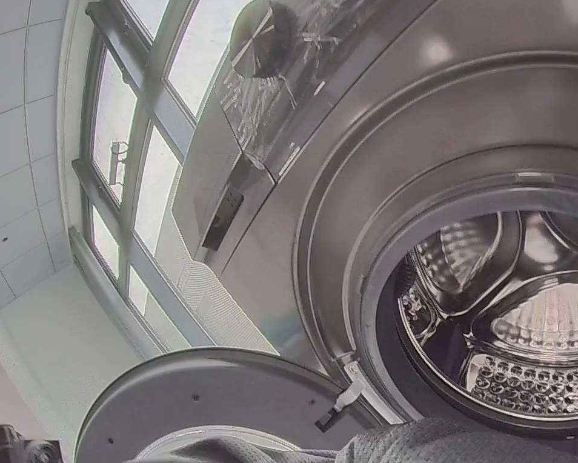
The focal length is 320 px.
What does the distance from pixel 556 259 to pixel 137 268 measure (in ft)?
9.934

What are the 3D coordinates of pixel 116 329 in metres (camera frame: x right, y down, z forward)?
(-2.033, 0.993, 3.495)

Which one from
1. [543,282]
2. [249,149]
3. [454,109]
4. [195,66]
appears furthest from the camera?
[195,66]

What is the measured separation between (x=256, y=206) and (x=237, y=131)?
7.1 centimetres

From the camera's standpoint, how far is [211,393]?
0.318 metres

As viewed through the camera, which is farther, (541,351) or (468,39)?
(541,351)

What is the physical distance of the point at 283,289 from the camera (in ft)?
1.139

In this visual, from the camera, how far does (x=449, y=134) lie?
0.591 ft

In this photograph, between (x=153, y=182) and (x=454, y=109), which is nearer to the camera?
(x=454, y=109)

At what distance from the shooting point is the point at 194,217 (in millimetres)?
399

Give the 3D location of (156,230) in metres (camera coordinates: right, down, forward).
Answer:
(-1.015, -0.037, 2.502)

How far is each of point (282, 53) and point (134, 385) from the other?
345 mm

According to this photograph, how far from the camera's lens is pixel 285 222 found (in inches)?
11.81

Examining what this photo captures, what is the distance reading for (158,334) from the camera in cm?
343.7

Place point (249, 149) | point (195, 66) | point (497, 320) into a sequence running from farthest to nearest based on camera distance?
point (195, 66) → point (497, 320) → point (249, 149)

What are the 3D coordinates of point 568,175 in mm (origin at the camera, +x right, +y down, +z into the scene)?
(147, -42, 132)

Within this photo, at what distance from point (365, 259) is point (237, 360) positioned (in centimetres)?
18.3

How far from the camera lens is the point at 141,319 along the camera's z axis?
3.585 metres

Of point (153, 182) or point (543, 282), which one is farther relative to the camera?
point (153, 182)

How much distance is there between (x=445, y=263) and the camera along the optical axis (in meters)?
0.525

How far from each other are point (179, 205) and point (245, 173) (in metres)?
0.169

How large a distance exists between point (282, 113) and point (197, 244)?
221 mm

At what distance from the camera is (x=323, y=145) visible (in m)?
0.238
